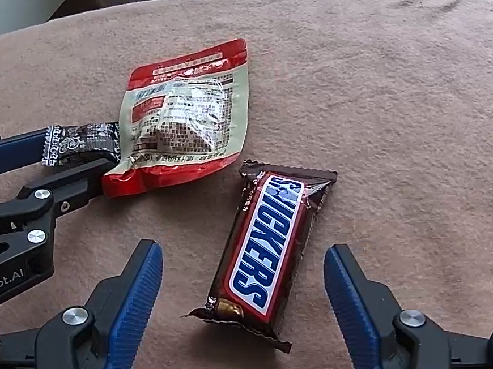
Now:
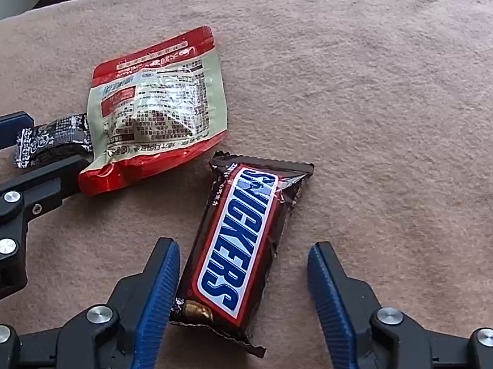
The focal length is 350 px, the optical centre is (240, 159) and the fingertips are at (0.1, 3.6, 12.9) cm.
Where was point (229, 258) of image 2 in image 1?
[259, 259]
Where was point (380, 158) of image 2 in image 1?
[399, 166]
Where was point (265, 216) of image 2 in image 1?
[292, 220]
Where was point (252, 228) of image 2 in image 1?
[280, 231]
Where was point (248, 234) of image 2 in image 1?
[277, 237]
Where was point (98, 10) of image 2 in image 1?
[123, 20]
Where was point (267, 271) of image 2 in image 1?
[293, 272]
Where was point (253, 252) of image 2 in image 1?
[281, 254]
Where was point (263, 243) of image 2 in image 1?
[291, 245]
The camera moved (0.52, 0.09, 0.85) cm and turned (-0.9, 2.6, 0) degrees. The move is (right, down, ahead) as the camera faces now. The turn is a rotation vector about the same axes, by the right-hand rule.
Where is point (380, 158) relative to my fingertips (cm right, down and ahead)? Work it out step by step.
In image 1: (399, 166)
Lens distortion: too large to triangulate
Estimated depth ≈ 14.2 cm
Right of the camera ≈ 6.0 cm
Down from the camera ≈ -0.1 cm
Offset = (right, down, depth) - fingertips = (6.0, -0.1, 14.2) - (0.1, 3.6, 12.9) = (5.9, -3.7, 1.3) cm
Between the fingers? no
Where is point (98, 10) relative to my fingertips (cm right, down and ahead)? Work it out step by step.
In image 1: (123, 20)
Lens distortion: too large to triangulate
Estimated depth ≈ 24.7 cm
Right of the camera ≈ -11.4 cm
Down from the camera ≈ -12.1 cm
Offset = (right, down, depth) - fingertips = (-11.4, -12.1, 24.7) - (0.1, 3.6, 12.9) = (-11.5, -15.7, 11.8) cm
Between the fingers? no
